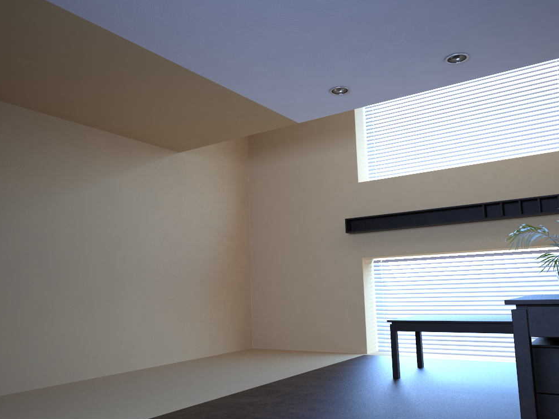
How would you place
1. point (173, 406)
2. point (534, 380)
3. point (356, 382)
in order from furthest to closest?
point (356, 382) → point (173, 406) → point (534, 380)

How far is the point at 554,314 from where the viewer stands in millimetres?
2022

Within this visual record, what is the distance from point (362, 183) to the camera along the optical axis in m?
7.51

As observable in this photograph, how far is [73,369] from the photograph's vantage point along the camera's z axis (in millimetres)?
5594

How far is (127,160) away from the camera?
6592 mm

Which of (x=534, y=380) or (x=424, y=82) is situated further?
(x=424, y=82)

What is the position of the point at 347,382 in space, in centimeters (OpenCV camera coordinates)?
(70, 177, 505)

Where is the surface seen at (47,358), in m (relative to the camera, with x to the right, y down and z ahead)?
(-2.52, 1.62, 5.37)

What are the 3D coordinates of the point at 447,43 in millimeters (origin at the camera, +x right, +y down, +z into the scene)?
(1445, -1432, 4331)

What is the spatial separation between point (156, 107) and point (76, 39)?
1581mm

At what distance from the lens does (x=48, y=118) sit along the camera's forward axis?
5732 millimetres

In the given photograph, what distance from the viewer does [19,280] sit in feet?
17.1

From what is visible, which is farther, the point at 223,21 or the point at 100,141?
the point at 100,141

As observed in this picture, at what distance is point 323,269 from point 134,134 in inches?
134

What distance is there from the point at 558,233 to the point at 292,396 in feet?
12.6

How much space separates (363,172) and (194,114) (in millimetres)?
3038

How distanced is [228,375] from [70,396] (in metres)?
1.71

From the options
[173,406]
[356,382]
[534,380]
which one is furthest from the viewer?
[356,382]

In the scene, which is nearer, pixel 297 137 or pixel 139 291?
pixel 139 291

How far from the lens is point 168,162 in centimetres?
721

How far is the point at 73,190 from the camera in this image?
5883mm

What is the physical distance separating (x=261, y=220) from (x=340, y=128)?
2.04 metres

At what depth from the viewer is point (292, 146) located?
832 cm
